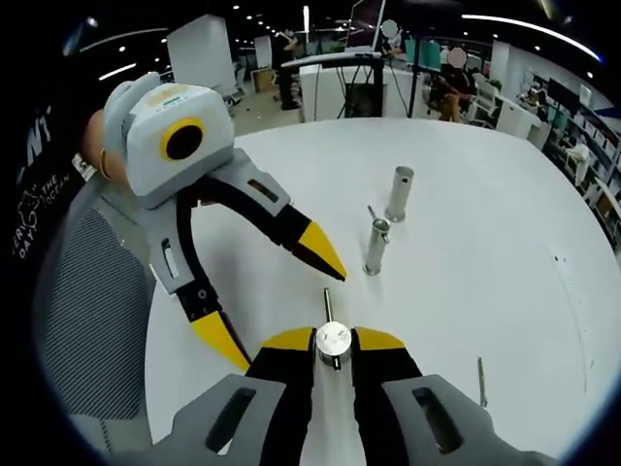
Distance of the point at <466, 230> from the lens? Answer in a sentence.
From where the picture was taken, the point at <466, 230> is about 21.5 centimeters away.
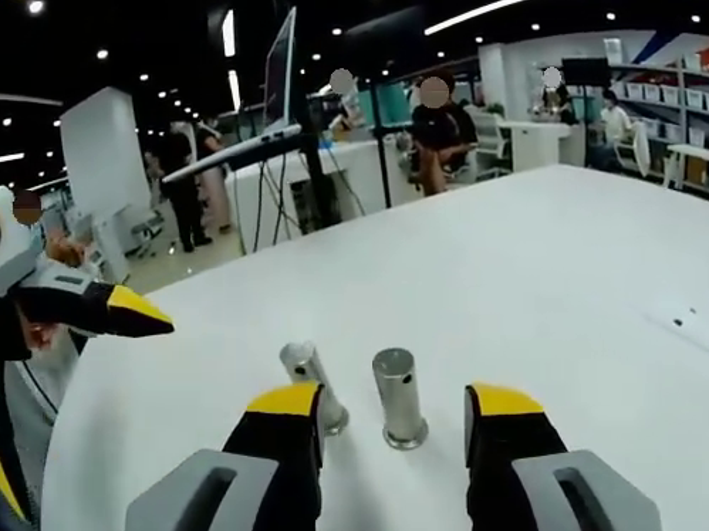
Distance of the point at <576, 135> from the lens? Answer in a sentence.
From where the picture was taken, the point at <576, 135> is about 261.0 centimeters away.
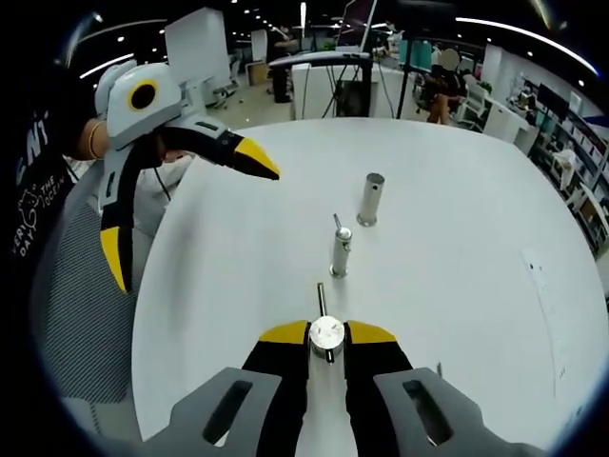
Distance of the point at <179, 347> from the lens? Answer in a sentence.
From where the picture was taken, the point at <179, 347> is about 14.9 centimeters away.
